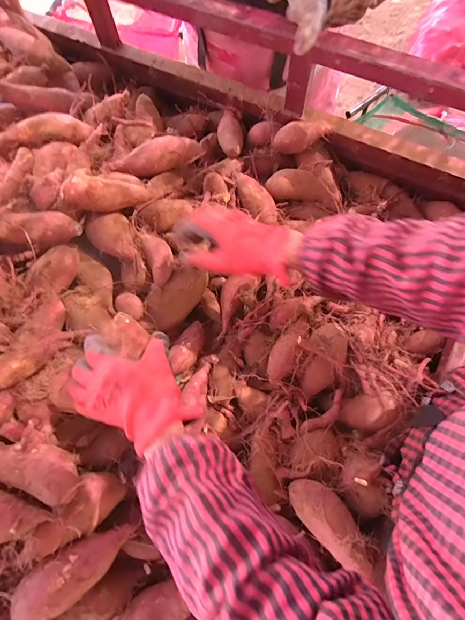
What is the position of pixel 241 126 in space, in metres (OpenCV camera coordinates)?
(0.018, -0.381, 0.695)

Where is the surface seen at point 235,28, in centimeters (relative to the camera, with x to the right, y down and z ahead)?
(0.5, -47.6, 56.7)

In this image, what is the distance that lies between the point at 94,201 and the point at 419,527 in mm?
545

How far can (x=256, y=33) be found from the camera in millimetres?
555

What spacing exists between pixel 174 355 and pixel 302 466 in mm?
243

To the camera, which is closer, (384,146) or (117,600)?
(117,600)

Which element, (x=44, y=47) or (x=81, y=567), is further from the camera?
(x=44, y=47)

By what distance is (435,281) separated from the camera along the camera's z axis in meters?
0.346

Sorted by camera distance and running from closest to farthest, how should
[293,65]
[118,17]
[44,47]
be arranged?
[293,65]
[44,47]
[118,17]

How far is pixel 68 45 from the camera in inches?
31.24

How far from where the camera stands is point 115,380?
1.156 feet

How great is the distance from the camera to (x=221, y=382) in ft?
1.680

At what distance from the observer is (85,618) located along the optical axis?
407mm

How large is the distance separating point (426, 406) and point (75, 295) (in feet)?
1.705

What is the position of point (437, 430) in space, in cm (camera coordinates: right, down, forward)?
(20.1, 11.8, 32.8)

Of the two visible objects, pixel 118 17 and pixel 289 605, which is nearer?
pixel 289 605

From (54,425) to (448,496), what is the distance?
45.3 centimetres

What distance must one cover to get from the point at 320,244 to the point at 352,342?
8.64 inches

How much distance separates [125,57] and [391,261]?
2.537ft

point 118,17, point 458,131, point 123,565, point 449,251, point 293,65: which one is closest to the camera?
point 449,251

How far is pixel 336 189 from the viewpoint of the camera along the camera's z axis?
2.262ft

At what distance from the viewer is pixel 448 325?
1.250 feet

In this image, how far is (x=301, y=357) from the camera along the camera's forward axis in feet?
1.641
